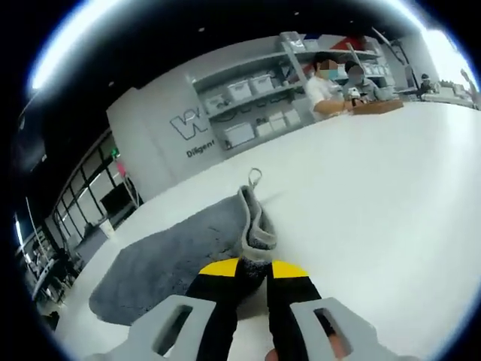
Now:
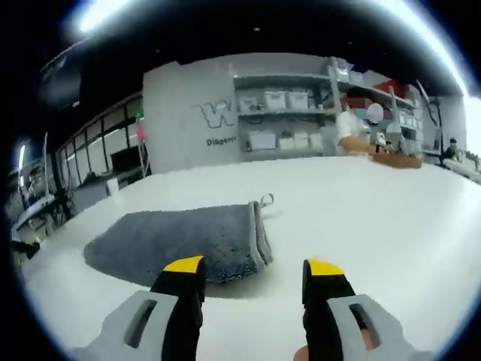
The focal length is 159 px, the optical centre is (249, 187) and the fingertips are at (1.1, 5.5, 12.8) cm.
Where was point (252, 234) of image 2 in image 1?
[247, 226]
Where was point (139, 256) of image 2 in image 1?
[135, 294]
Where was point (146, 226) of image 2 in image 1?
[139, 257]
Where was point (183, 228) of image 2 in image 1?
[175, 245]
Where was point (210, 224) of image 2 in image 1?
[202, 231]
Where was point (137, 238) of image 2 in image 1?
[132, 272]
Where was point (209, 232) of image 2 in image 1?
[201, 240]
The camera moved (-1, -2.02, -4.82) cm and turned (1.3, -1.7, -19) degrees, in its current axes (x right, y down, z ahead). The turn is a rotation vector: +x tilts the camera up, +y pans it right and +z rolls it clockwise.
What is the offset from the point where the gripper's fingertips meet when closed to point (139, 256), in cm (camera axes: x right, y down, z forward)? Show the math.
Same point in image 1: (135, 294)
Lens distortion: too large to triangulate
Depth ≈ 18.2 cm
Right of the camera ≈ -16.7 cm
Down from the camera ≈ 10.5 cm
From the fingertips = (right, down, depth) - fingertips = (-16.7, 10.5, 18.2) - (1.1, 5.5, 12.8) = (-17.8, 5.0, 5.4) cm
Would the fingertips close on that exact spot? no
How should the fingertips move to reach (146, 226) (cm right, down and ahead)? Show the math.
Same point in image 1: (139, 257)
Lens distortion: too large to triangulate
Depth ≈ 25.9 cm
Right of the camera ≈ -20.4 cm
Down from the camera ≈ 7.7 cm
From the fingertips = (right, down, depth) - fingertips = (-20.4, 7.7, 25.9) - (1.1, 5.5, 12.8) = (-21.5, 2.2, 13.1) cm
Would the fingertips close on that exact spot? no
